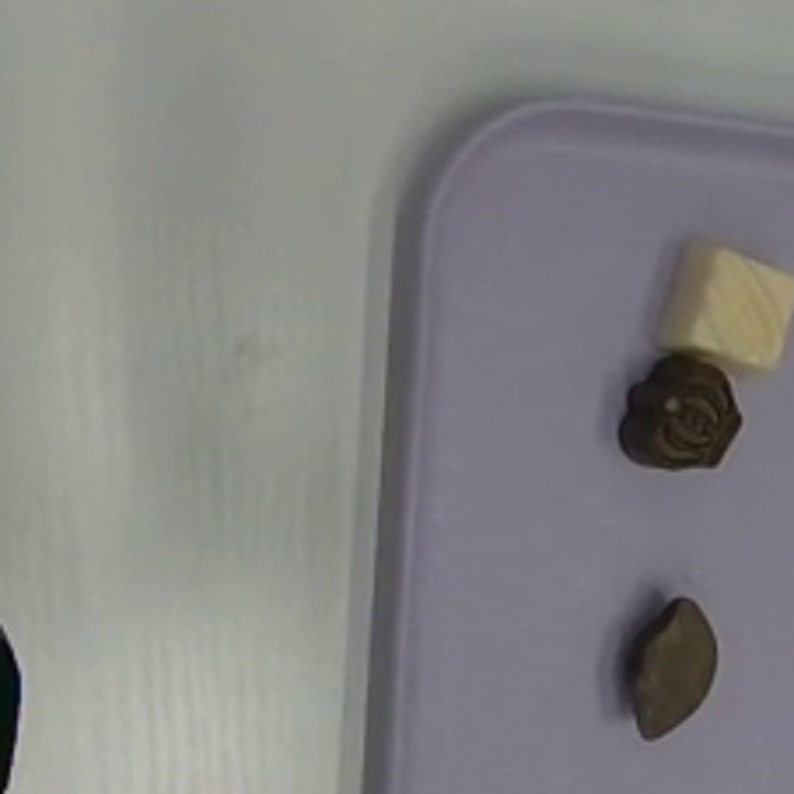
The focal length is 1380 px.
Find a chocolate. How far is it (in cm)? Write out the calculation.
Pixel: (683, 421)
Opposite edges: (627, 410), (739, 410)
Size in the image = 739 - 627 = 112 px
Physical size ≈ 2.6 cm
Depth = focal length × physical size / size in the image = 1380 × 2.6 / 112 = 32.0 cm
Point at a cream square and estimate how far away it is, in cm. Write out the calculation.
Pixel: (729, 302)
Opposite edges: (670, 291), (786, 329)
Size in the image = √((786 - 670)² + (329 - 291)²) = 122 px
Physical size ≈ 2.8 cm
Depth = focal length × physical size / size in the image = 1380 × 2.8 / 122 = 31.7 cm
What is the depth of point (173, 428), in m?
0.290
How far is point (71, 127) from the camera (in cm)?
27.8
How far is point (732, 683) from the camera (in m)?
0.336
